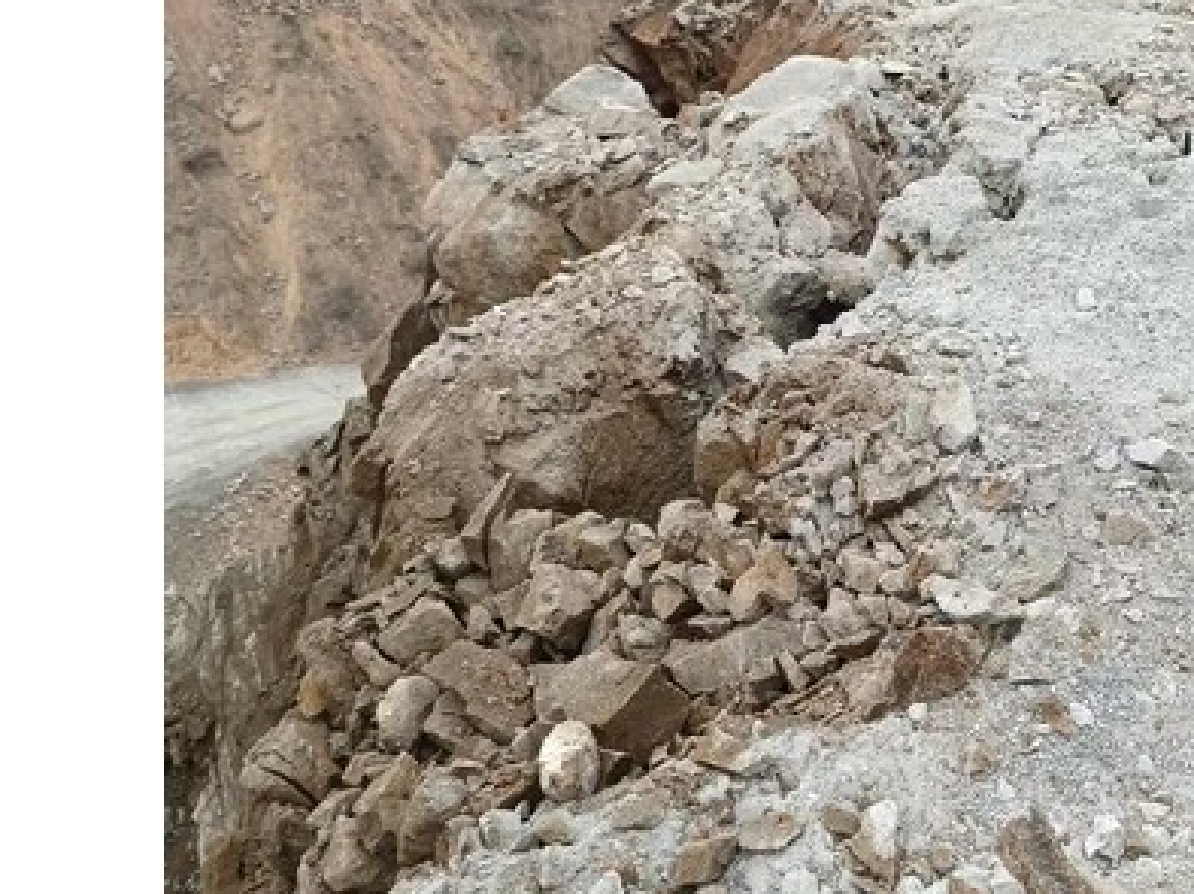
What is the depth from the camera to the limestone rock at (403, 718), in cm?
454.3
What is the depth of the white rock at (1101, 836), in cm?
316.5
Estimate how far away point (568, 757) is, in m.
3.766
